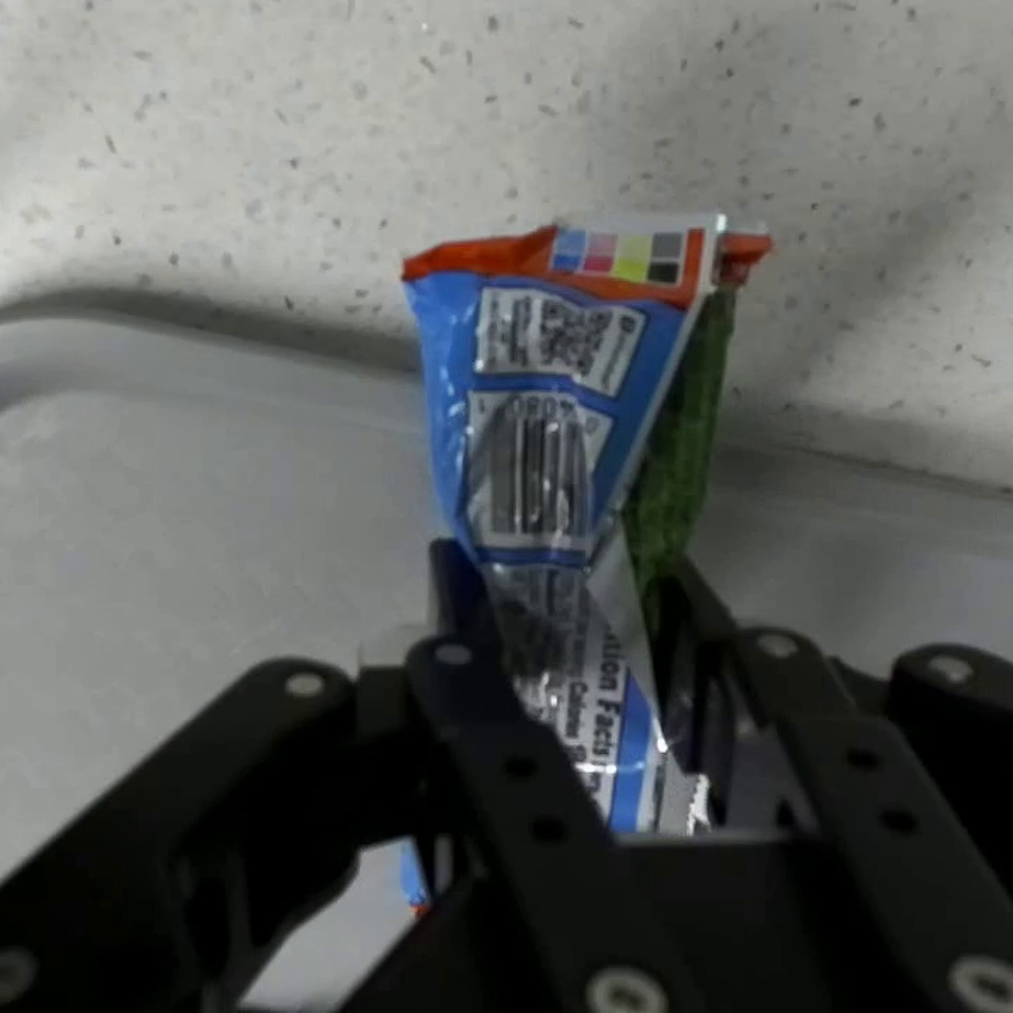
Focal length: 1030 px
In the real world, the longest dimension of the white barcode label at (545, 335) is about 2.2 centimeters.
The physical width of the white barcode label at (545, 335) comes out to 1.1 centimeters.
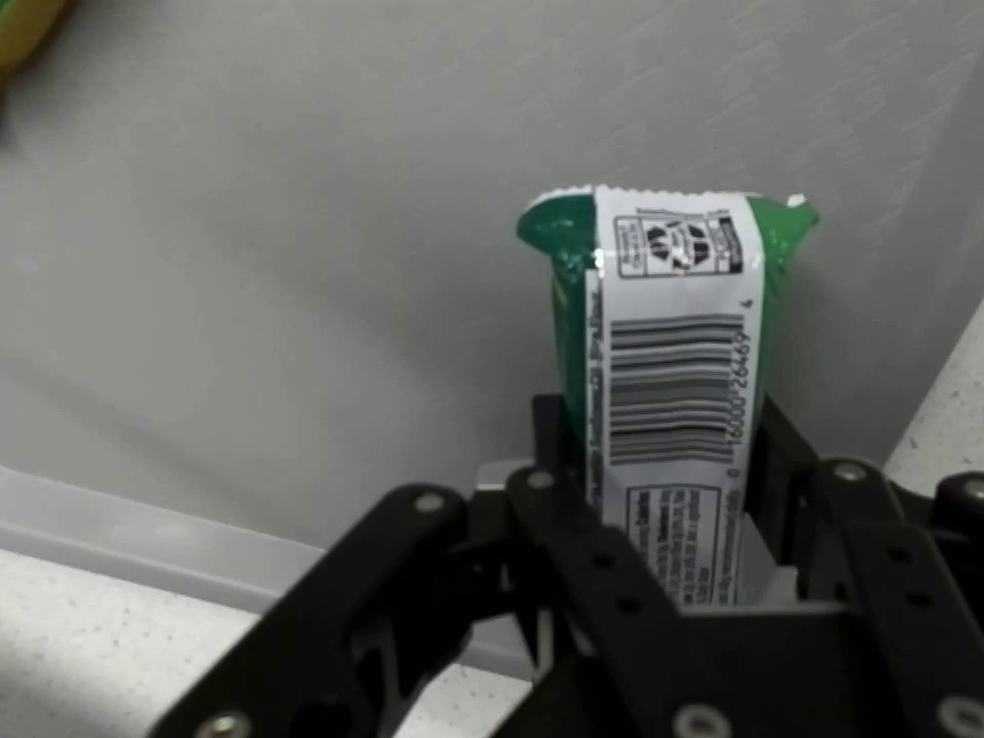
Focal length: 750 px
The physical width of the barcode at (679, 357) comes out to 2.6 centimeters.
